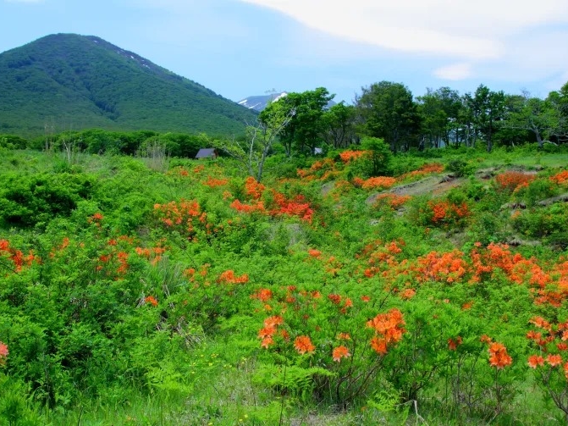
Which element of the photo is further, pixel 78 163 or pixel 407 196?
pixel 407 196

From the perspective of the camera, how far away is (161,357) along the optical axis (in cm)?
345

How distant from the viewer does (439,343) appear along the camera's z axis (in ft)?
10.0

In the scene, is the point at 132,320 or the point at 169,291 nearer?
the point at 132,320

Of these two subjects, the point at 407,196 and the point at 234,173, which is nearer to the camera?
the point at 407,196

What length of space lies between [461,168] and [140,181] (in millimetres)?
12720

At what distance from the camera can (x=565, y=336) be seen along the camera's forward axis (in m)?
3.08

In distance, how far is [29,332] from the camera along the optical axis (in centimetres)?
299

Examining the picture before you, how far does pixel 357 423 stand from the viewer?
2.83m

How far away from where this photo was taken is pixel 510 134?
35.1 meters

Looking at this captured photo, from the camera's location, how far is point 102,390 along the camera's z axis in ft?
9.76

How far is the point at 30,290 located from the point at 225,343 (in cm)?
170

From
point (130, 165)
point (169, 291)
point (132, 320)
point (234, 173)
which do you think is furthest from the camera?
point (234, 173)

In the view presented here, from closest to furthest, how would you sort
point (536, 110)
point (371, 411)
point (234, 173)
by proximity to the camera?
point (371, 411)
point (234, 173)
point (536, 110)

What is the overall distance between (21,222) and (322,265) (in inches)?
222

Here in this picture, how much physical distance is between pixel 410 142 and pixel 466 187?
28.8m

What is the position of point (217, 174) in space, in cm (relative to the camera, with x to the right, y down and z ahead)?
(-289, -167, 1986)

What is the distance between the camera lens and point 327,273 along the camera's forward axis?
6.20 metres

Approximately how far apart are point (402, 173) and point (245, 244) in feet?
51.3

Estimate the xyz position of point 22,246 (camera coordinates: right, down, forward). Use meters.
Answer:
(-2.69, 0.34, 4.65)

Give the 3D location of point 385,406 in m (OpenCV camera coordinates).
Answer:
(0.60, 1.15, 2.69)

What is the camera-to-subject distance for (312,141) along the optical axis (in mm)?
36172

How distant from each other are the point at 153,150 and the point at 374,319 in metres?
18.2
